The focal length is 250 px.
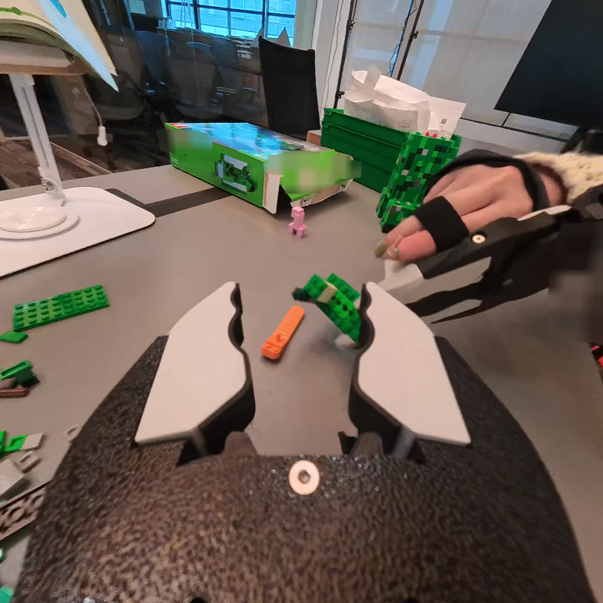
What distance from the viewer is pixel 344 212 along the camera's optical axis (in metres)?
0.494

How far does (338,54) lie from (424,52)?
1100 mm

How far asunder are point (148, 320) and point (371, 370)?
0.742 feet

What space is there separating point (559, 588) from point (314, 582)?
0.039m

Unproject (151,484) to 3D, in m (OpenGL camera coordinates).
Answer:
(-0.031, -0.037, -0.052)

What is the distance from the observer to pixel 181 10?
3.714 metres

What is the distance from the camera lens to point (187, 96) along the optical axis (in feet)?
9.687

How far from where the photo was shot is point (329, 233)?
0.420 metres

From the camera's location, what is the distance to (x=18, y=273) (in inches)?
9.93

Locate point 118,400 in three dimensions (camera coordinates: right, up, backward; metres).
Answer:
(-0.049, -0.027, -0.068)

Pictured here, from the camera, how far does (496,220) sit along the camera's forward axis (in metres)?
0.153

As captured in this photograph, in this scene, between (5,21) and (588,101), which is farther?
(588,101)

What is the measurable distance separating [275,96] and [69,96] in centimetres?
291.7

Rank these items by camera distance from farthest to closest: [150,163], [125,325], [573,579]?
[150,163]
[125,325]
[573,579]

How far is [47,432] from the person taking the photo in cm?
15.8

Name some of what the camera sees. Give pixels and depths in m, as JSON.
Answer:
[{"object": "orange brick separator", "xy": [283, 331], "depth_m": 0.241}, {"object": "open green box", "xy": [244, 160], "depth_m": 0.418}, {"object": "tall green block build", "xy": [417, 176], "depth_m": 0.414}, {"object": "green plate", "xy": [60, 306], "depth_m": 0.226}]

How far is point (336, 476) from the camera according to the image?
50mm

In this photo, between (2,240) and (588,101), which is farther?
(588,101)
